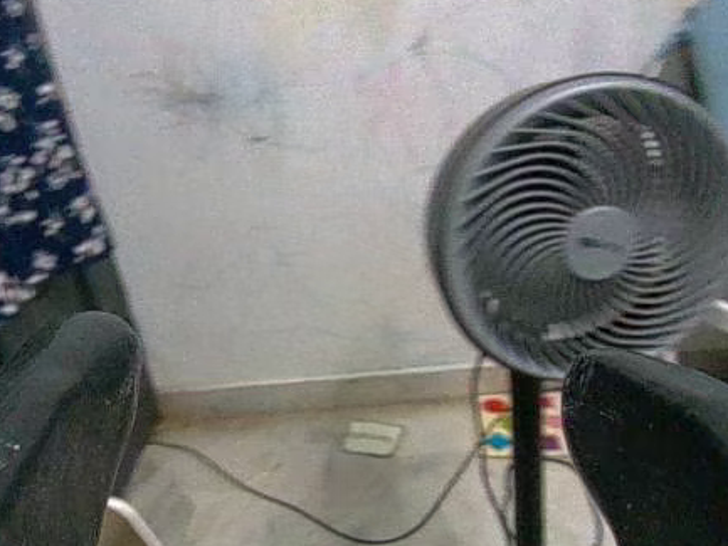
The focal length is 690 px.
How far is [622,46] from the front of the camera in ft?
4.05

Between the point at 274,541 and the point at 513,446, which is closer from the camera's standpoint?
the point at 513,446

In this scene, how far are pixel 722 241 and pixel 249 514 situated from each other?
0.92 metres

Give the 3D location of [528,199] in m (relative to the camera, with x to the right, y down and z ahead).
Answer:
(0.134, -0.060, 0.581)

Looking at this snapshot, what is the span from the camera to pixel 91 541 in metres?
0.08

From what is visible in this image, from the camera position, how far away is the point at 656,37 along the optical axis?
48.37 inches

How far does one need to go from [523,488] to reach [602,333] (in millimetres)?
274

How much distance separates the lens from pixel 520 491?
2.672ft

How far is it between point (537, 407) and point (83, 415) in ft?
2.47

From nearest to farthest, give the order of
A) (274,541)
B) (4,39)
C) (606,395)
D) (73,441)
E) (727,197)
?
(73,441) < (606,395) < (727,197) < (4,39) < (274,541)

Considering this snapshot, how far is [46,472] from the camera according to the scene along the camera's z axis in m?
0.06

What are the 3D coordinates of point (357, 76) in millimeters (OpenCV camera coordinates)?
(-14, -347, 1246)

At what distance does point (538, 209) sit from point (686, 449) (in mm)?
524

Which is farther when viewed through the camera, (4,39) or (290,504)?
(290,504)

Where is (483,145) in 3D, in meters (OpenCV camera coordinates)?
(0.094, -0.101, 0.565)

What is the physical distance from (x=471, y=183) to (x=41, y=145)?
735mm

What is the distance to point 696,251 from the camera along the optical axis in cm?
61.9

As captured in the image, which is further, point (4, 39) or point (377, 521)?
point (377, 521)

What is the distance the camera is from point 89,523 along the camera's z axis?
78mm

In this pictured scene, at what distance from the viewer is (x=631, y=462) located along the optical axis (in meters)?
0.09

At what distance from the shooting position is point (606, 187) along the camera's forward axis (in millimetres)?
590

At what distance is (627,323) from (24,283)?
0.81 metres

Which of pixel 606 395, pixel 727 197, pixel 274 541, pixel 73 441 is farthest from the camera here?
pixel 274 541
